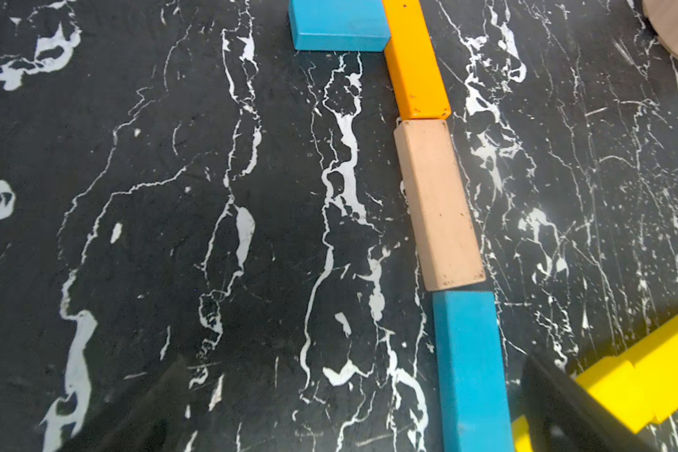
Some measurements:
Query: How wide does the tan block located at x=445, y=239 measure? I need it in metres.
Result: 0.032 metres
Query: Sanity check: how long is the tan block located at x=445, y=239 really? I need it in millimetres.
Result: 89 millimetres
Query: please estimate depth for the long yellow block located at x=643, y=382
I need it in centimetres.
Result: 18.9 centimetres
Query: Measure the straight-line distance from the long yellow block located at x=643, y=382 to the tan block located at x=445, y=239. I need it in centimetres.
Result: 13.4 centimetres
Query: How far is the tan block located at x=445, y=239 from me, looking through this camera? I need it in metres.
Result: 0.183 metres
